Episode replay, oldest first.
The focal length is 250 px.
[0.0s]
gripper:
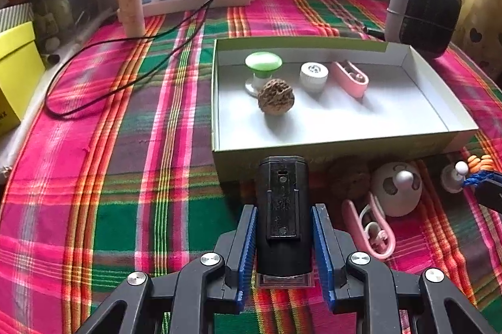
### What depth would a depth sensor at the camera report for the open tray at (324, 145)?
15.5 centimeters

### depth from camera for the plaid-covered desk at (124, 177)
16.2 centimeters

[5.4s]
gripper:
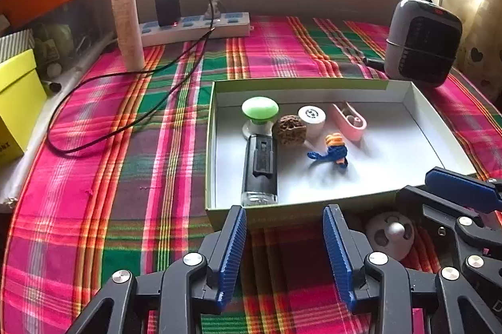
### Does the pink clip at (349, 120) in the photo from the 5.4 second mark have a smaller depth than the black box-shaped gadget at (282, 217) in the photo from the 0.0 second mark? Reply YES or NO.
NO

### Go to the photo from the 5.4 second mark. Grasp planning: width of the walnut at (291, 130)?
2.6 centimeters

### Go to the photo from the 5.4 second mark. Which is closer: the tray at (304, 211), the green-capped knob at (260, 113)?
the tray

